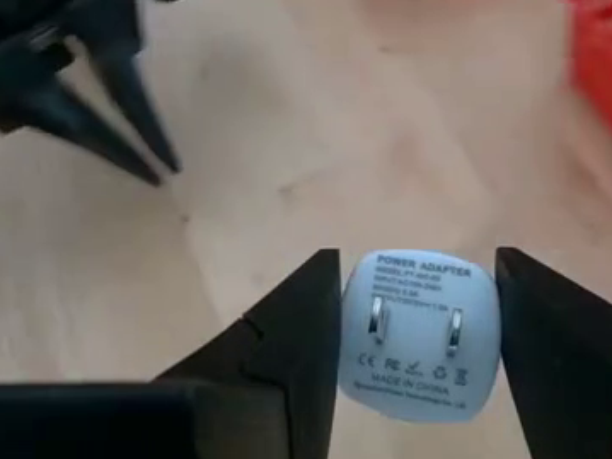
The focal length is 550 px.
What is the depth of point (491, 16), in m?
0.301
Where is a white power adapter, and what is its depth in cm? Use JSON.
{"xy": [421, 301], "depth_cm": 9.3}
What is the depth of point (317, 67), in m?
0.298
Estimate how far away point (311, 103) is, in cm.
28.9
